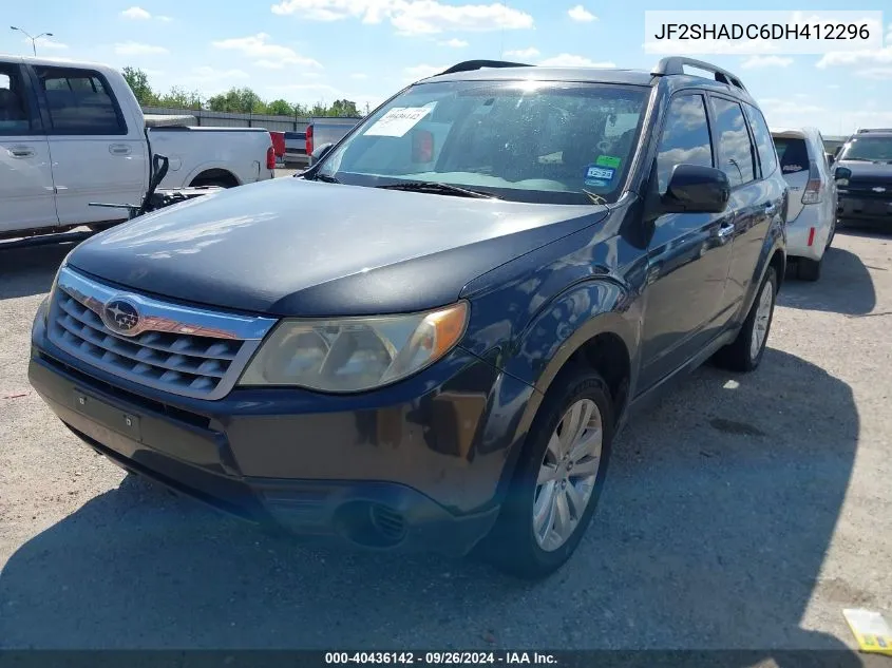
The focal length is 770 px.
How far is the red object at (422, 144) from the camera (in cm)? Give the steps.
Endpoints: (422, 129), (422, 163)
True size ≈ 16.0 cm
Size in the image = 163 − 129 = 34 px
Distance from the camera = focal length × true size ÷ size in the image = 770 × 16.0 ÷ 34 = 362.4 cm
